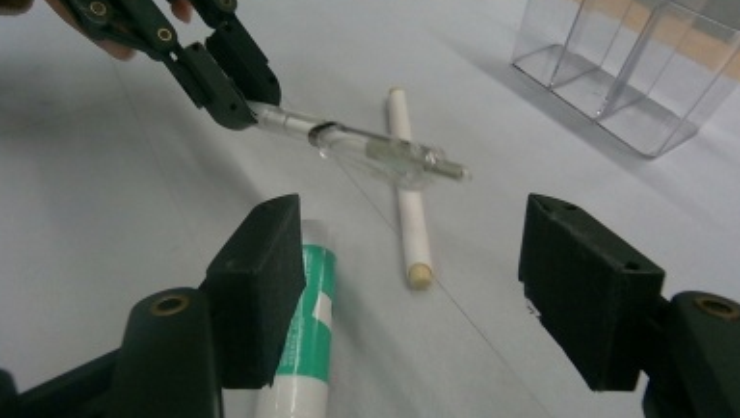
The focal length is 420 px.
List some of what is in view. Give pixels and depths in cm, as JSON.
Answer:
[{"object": "glue stick", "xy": [305, 338], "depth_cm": 16.1}, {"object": "pen", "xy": [372, 145], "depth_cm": 14.9}, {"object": "desk", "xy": [83, 222], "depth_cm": 22.3}, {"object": "white stick", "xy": [409, 203], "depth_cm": 22.0}]

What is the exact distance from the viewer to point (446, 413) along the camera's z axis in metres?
0.168

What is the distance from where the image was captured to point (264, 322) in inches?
2.84

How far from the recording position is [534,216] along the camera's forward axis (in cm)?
9.1

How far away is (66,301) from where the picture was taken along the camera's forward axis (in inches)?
7.70

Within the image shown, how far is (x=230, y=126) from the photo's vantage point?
0.598 ft

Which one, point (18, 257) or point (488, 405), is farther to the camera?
point (18, 257)

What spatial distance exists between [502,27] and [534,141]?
0.142 m

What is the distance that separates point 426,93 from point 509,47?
0.317 ft

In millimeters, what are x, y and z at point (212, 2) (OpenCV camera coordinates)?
(-66, -87, 174)

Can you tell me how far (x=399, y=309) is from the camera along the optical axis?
0.195 meters

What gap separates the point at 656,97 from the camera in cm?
23.5

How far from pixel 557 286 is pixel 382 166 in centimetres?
7.6

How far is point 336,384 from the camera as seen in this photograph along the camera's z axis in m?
0.174

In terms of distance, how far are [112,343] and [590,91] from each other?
0.304 metres

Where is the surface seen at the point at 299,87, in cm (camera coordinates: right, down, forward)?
(-5.0, -8.7, 29.9)

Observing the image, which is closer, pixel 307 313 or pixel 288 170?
pixel 307 313

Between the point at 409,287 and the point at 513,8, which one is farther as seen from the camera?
the point at 513,8
